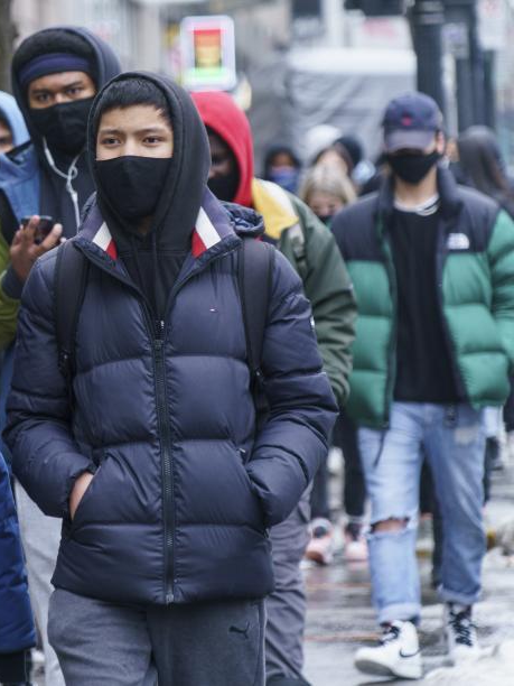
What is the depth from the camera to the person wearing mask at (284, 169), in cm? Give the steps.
Opposite edges: (284, 145), (284, 189)
Physical size across the line of sight ≈ 33.8 cm
Size in pixels = 189 - 145 = 44 px
Focal length ≈ 3860 px
Distance from the camera = focal length · physical size / size in pixels = 3860 · 33.8 / 44 = 2965.2 cm
